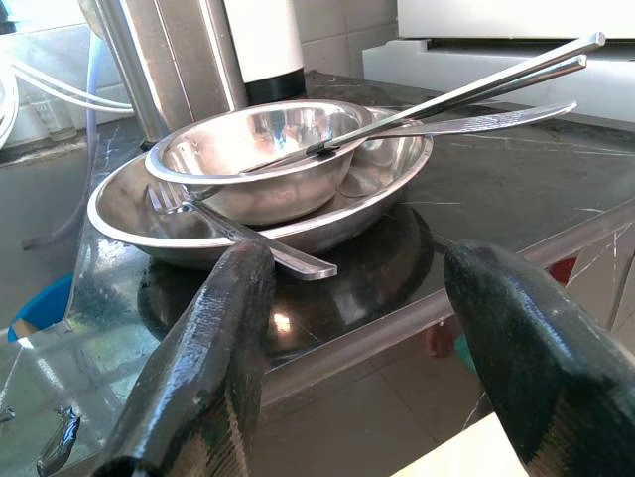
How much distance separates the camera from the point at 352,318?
0.503 feet

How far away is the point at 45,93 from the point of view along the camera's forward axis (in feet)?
1.630

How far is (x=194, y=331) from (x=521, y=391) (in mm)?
56

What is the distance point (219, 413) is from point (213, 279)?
0.027m

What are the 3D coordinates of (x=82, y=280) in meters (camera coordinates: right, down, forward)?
(-0.120, 0.026, 0.204)

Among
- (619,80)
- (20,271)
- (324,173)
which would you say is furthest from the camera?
(20,271)

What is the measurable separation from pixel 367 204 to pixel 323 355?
6.5 cm

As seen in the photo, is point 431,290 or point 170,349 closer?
point 170,349

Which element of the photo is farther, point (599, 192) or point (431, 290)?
point (599, 192)

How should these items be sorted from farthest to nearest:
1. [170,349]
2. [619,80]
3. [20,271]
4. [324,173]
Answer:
1. [20,271]
2. [619,80]
3. [324,173]
4. [170,349]

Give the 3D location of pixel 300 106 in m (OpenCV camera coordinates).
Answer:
(-0.009, -0.078, 0.250)

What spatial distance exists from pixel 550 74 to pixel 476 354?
8.6 centimetres

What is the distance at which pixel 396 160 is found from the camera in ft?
0.735

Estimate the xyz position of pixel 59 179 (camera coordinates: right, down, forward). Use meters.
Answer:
(-0.329, -0.067, 0.509)

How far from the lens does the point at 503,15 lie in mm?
391

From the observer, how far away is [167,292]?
0.183 m

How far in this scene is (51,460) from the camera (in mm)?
119

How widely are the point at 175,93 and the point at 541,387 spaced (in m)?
0.378

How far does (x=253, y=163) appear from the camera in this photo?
9.68 inches

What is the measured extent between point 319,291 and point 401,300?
0.111 ft

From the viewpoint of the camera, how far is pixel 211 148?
25.0 centimetres

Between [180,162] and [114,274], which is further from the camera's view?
[180,162]

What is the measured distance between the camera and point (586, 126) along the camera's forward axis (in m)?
0.287
